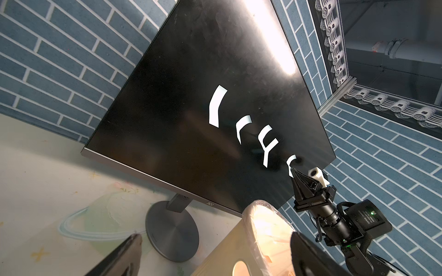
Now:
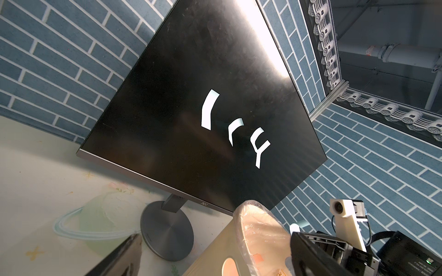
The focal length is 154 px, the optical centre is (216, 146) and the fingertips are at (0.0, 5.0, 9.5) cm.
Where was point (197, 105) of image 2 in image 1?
[204, 101]
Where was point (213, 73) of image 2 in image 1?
[221, 68]
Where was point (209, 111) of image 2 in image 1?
[216, 107]
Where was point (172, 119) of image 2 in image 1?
[178, 117]
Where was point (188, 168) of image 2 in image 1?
[194, 168]
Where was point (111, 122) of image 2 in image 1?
[116, 120]
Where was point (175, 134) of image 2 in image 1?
[181, 133]
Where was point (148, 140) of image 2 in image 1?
[154, 139]
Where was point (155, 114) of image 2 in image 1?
[161, 112]
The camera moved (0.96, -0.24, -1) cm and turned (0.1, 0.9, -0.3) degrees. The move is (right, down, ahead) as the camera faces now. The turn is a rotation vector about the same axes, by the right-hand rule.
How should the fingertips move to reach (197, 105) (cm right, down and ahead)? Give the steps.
Match in image 1: (204, 101)
Lens distortion: small
With the camera's turn undone = (204, 101) rotated by (-0.1, -0.9, 0.3) degrees = (202, 101)
Disparity in x = 202 - 197 = 5 px, too small to triangulate
Estimated depth ~ 28.4 cm
Right of the camera ~ -3.5 cm
Down from the camera ~ -7.2 cm
Offset = (right, down, depth) - fingertips = (-3.5, -7.2, 28.4) - (0.0, 5.0, 9.5) = (-3.5, -12.2, 18.9) cm
Would the fingertips close on that exact spot? no
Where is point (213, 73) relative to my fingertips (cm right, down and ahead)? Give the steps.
Match in image 1: (221, 68)
Lens distortion: small
With the camera's turn undone = (221, 68) rotated by (-0.1, -0.9, 0.3) degrees = (219, 68)
Disparity in x = 219 - 213 = 6 px, too small to triangulate
Estimated depth ~ 26.6 cm
Right of the camera ~ -0.4 cm
Down from the camera ~ -11.8 cm
Offset = (right, down, depth) - fingertips = (-0.4, -11.8, 26.6) - (0.0, 5.0, 9.5) = (-0.4, -16.8, 17.1) cm
Would the fingertips close on that exact spot? no
